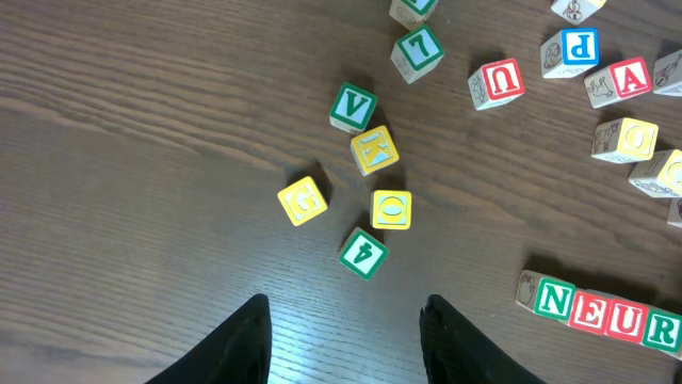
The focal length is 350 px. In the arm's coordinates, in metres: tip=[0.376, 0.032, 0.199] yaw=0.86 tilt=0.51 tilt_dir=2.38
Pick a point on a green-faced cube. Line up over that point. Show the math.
Green-faced cube: pixel (363, 251)
Where the gripper would land: (334, 244)
Error right in the picture ≈ 0.023 m
Error up in the picture ≈ -0.002 m
Picture right, in the arm's axes = (cos(yaw), sin(yaw)) = (cos(0.86), sin(0.86)) = (0.652, 0.758)
Picture up, in the arm's axes = (-sin(yaw), cos(yaw)) = (-0.758, 0.652)
Move = error right * picture right + error up * picture up = 0.023 * (0.652, 0.758) + (-0.002) * (-0.758, 0.652) = (0.017, 0.016) m
Target = tip + move = (0.376, 0.032) + (0.017, 0.016) = (0.393, 0.048) m
Length of the move = sqrt(0.017^2 + 0.016^2) = 0.023 m
Lined up before moving (within 0.02 m)? 0.023 >= 0.02, so no
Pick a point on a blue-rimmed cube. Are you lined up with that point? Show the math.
Blue-rimmed cube: pixel (569, 52)
Where the gripper would land: (334, 244)
Error right in the picture ≈ 0.188 m
Error up in the picture ≈ 0.158 m
Picture right, in the arm's axes = (cos(yaw), sin(yaw)) = (cos(0.86), sin(0.86)) = (0.652, 0.758)
Picture up, in the arm's axes = (-sin(yaw), cos(yaw)) = (-0.758, 0.652)
Move = error right * picture right + error up * picture up = 0.188 * (0.652, 0.758) + 0.158 * (-0.758, 0.652) = (0.003, 0.246) m
Target = tip + move = (0.376, 0.032) + (0.003, 0.246) = (0.379, 0.278) m
Length of the move = sqrt(0.003^2 + 0.246^2) = 0.246 m
Lined up (within 0.02 m)? 0.246 >= 0.02, so no
